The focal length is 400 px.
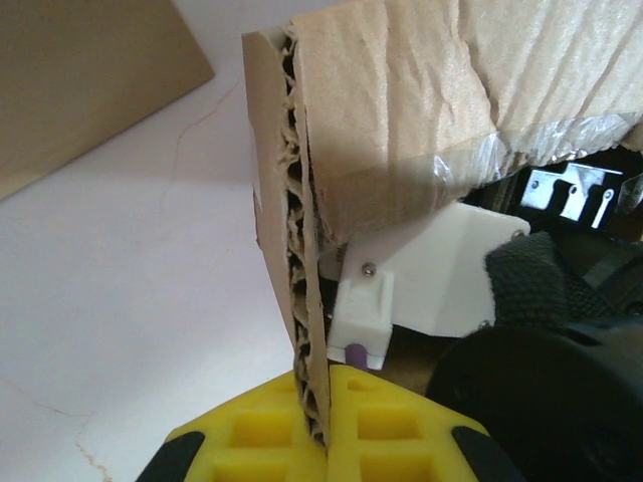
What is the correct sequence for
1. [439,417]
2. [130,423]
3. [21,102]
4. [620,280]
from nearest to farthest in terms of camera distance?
[439,417] < [620,280] < [21,102] < [130,423]

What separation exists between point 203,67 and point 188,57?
0.88 inches

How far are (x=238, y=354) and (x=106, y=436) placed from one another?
0.428 ft

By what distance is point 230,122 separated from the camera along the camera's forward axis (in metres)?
0.336

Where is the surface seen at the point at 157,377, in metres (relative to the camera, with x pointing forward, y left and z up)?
(0.330, 0.138, -0.115)

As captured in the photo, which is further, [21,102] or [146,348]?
[146,348]

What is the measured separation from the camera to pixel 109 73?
263 mm

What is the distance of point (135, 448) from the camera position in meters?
0.328

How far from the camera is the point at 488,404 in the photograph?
83 millimetres

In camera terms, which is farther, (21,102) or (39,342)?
(39,342)

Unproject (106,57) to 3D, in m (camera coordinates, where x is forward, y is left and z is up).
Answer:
(0.251, 0.138, 0.117)

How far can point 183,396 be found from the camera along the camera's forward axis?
0.329 meters

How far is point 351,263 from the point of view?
0.140m

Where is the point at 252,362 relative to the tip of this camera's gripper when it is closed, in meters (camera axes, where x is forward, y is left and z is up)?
(0.236, 0.060, -0.067)

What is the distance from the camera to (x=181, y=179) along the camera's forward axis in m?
0.335

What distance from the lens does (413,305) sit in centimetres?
14.8

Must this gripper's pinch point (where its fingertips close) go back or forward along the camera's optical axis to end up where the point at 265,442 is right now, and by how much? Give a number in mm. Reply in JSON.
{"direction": "back", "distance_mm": 22}

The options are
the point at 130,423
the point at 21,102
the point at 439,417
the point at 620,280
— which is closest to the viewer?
the point at 439,417

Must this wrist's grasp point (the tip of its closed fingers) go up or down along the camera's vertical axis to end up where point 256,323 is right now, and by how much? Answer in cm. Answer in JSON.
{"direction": "down", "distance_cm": 3.5}

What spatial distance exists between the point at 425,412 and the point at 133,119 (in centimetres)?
33.7

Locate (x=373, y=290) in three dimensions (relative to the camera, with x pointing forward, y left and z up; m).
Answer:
(0.143, -0.019, -0.018)

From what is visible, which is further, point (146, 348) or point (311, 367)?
point (146, 348)

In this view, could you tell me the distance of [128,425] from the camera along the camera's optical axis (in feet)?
1.078

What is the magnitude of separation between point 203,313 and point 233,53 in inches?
8.82

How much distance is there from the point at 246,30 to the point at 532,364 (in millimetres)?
351

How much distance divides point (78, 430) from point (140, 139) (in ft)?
0.825

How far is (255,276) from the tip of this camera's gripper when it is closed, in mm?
245
